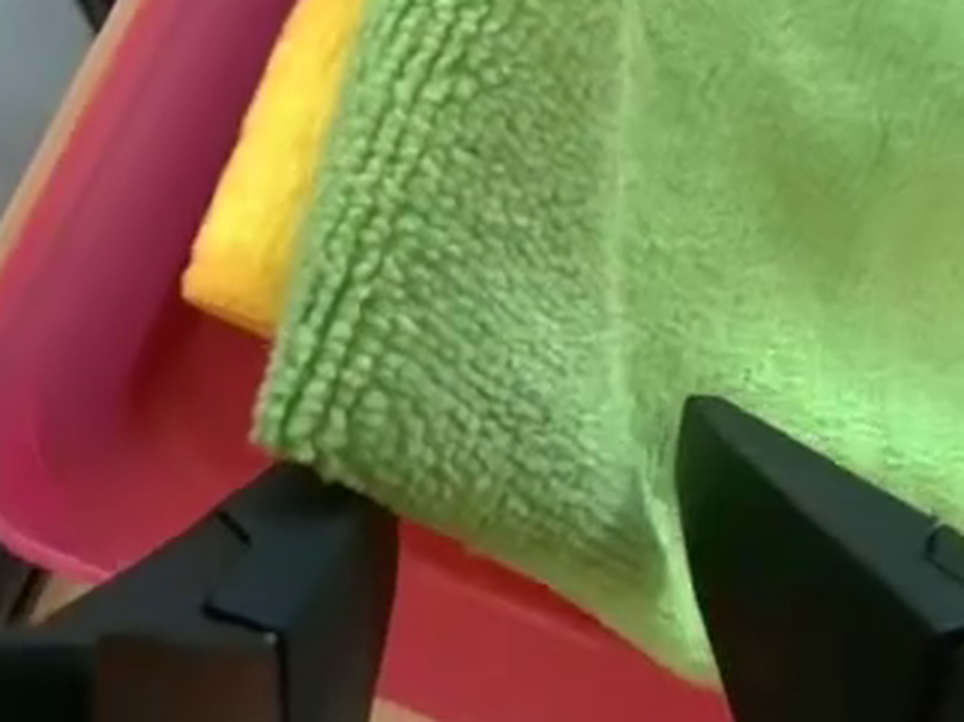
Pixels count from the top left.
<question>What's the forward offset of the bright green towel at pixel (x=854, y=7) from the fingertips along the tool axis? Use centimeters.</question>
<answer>3.8 centimeters along the approach axis.</answer>
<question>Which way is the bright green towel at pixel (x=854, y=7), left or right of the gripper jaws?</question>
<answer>I'm going with right.</answer>
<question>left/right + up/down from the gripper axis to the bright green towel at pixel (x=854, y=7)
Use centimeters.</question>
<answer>Move the gripper 4.3 centimeters to the right and 4.4 centimeters up.</answer>
